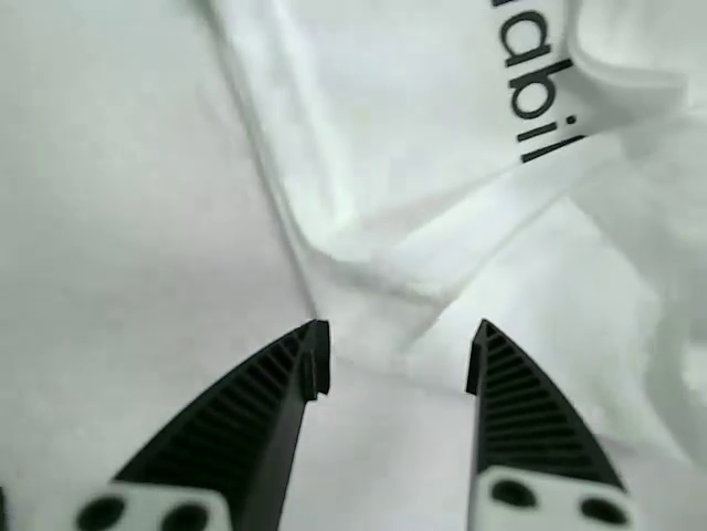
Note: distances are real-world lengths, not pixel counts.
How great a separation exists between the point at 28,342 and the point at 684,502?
0.248m

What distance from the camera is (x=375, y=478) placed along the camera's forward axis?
0.191m

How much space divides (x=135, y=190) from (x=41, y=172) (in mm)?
29

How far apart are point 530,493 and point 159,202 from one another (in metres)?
0.131

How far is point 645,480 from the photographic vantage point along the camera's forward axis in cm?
18.6

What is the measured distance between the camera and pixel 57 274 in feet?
0.553

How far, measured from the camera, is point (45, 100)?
14.9cm

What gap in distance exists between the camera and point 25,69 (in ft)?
0.480

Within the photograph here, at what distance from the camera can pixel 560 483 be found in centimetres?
7.5

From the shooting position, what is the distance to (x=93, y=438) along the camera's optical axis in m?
0.192

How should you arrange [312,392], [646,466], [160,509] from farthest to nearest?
[646,466] → [312,392] → [160,509]

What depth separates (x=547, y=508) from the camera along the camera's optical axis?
71 mm

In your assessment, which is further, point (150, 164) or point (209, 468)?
point (150, 164)

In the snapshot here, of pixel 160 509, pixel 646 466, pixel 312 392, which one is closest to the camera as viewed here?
pixel 160 509

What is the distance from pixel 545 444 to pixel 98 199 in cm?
14.2

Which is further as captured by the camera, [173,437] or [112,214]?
[112,214]

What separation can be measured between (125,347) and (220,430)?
0.334 feet

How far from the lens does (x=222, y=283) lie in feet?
0.555

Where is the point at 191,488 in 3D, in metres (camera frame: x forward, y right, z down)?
(0.079, -0.024, 0.036)

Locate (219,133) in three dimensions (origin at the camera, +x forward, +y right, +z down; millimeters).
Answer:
(154, -38, -38)

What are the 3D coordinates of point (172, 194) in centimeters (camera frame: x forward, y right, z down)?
(15.8, -5.3, -2.0)

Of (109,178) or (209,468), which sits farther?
(109,178)

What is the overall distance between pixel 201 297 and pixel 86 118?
65 mm
